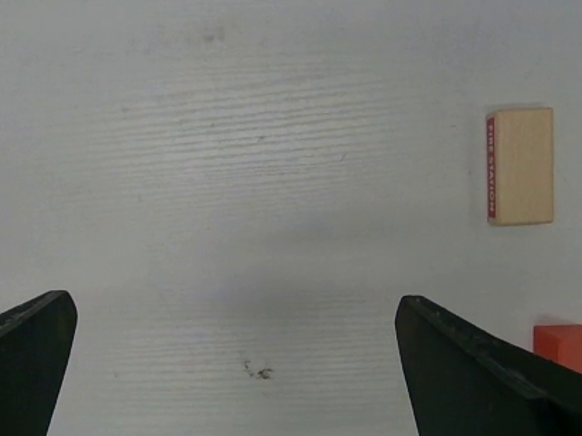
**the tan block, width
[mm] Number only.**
31

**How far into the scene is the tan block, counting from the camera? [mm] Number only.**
279

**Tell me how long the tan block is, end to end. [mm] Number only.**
58

